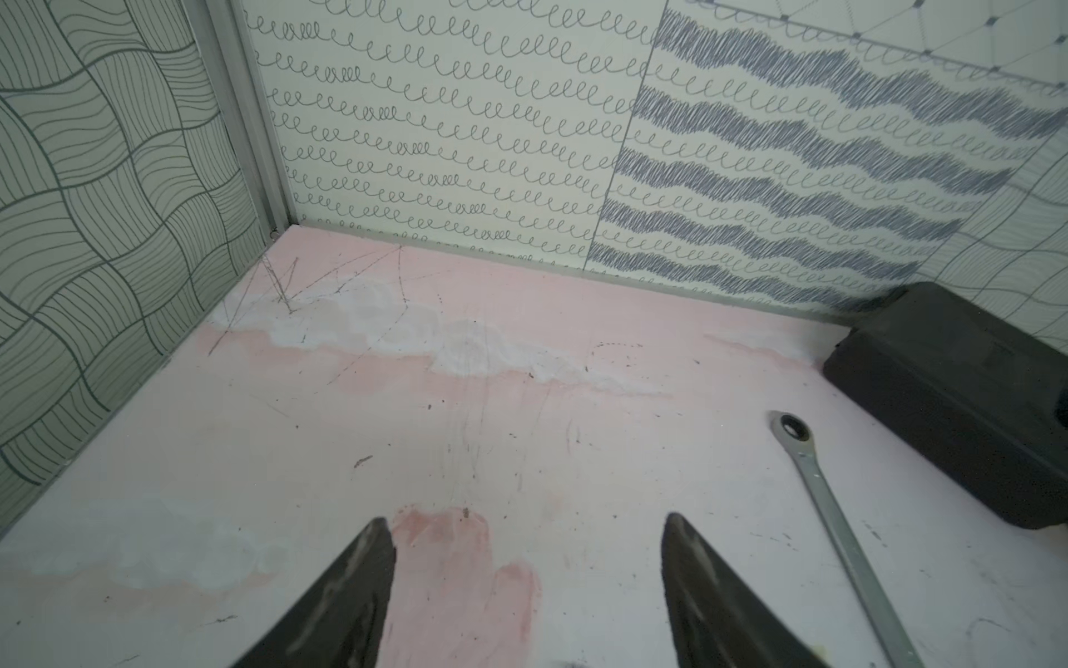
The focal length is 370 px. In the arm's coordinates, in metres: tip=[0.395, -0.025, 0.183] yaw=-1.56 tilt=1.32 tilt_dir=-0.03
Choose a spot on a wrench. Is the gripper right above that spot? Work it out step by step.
Wrench: at (820, 492)
Where the gripper would land: below the image
Offset right in the image: about 0.272 m
Offset up in the image: about 0.106 m
Image right, in the arm's axes = (cos(yaw), sin(yaw)) = (cos(-1.56), sin(-1.56)) = (0.011, -1.000)
Image up, in the arm's axes = (-sin(yaw), cos(yaw)) = (1.000, 0.011)
Move = offset right * image right + offset up * image up = 0.272 * (0.011, -1.000) + 0.106 * (1.000, 0.011) = (0.109, -0.271) m
Goal = tip + move = (0.395, -0.025) + (0.109, -0.271) = (0.504, -0.296) m
Distance to move = sqrt(0.109^2 + (-0.271)^2) = 0.292 m
Lined up (within 0.02 m)? 0.292 >= 0.02, so no
